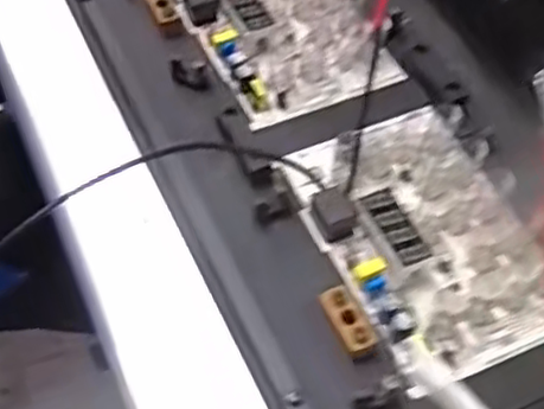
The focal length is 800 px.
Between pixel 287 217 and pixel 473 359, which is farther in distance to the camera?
pixel 287 217

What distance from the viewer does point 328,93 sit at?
42.8 centimetres

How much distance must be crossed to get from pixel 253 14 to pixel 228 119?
0.083 metres

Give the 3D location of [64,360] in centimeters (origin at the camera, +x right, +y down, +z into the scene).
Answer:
(-30.5, 23.0, 115.1)

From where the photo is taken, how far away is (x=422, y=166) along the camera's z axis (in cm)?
39.5

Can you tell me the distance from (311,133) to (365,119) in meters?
0.029

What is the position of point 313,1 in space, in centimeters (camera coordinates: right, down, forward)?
(2.4, -11.6, 46.1)

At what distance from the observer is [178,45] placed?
454mm

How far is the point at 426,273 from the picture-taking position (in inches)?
14.10

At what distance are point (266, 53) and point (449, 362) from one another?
19.4 cm

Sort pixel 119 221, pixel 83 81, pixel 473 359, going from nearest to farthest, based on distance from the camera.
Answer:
pixel 473 359 < pixel 119 221 < pixel 83 81

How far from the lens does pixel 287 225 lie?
14.90 inches

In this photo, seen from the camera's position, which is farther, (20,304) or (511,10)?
(20,304)

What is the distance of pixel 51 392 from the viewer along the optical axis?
3.717 feet

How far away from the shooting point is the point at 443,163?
0.392m

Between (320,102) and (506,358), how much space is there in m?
0.164

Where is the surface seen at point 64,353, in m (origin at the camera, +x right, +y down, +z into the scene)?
(-0.307, 0.221, 1.160)

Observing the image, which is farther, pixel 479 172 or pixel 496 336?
pixel 479 172

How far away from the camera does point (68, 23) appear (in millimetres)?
1020

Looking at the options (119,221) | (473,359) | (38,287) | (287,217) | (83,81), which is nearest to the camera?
(473,359)

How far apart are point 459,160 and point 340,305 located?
10.2cm

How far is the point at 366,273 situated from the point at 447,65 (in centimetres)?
15.2

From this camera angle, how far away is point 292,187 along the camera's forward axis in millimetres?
382
